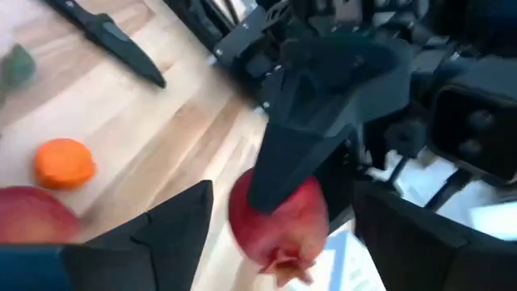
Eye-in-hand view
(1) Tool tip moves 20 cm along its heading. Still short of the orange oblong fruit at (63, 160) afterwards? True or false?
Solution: False.
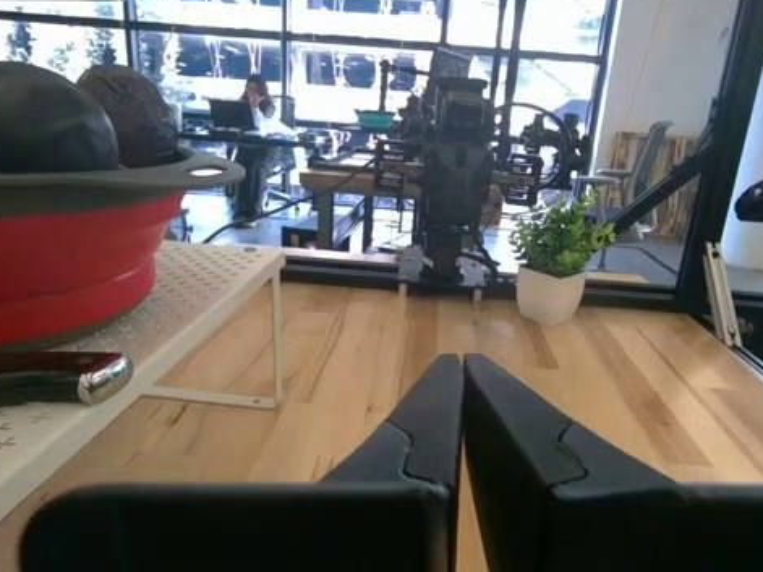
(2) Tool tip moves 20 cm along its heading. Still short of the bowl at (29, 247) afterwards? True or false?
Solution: False.
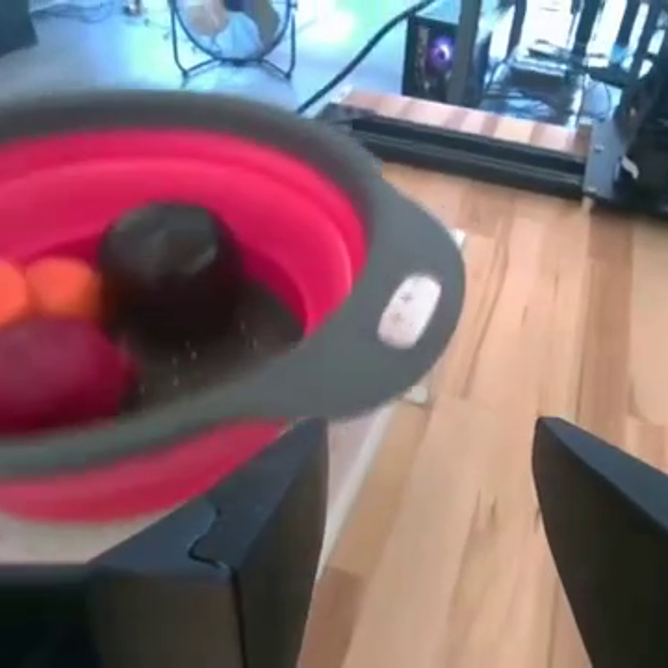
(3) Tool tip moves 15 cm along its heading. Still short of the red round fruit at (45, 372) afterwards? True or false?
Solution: False.
